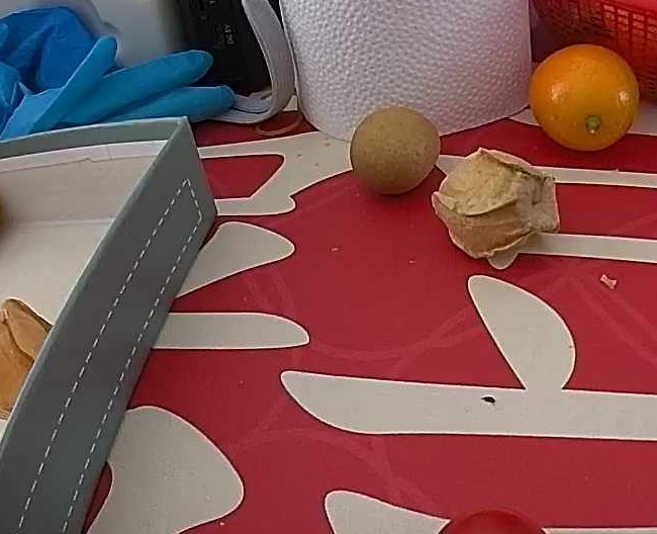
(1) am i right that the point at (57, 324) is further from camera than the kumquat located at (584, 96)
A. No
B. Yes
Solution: A.
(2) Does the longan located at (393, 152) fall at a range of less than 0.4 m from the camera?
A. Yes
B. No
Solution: A.
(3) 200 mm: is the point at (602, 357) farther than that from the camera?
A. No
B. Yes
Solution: A.
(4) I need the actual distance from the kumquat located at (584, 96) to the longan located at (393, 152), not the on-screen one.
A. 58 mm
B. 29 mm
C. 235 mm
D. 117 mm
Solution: A.
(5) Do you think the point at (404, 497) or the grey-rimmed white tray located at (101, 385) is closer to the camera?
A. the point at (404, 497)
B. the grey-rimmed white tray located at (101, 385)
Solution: A.
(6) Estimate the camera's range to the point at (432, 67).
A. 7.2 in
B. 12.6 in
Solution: A.
